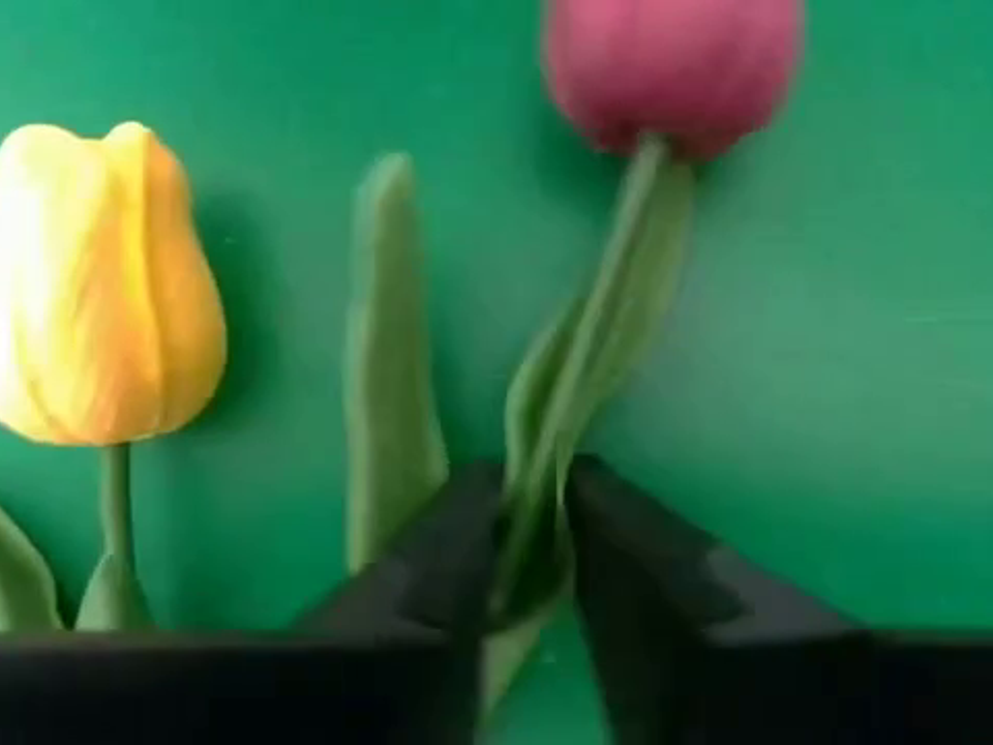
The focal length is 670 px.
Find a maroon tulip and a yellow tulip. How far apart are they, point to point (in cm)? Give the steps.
Maroon tulip: pixel (671, 65), depth ~ 8.1 cm
Yellow tulip: pixel (92, 280), depth ~ 9.4 cm
Gap across the image ~ 8.1 cm
Depth gap = 9.4 - 8.1 = 1.3 cm
Distance = sqrt(gap across the image**2 + depth gap**2) = sqrt(8.1**2 + 1.3**2) = 8.2 cm
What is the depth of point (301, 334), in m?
0.11
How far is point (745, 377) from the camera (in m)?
0.10
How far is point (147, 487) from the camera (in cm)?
11.6
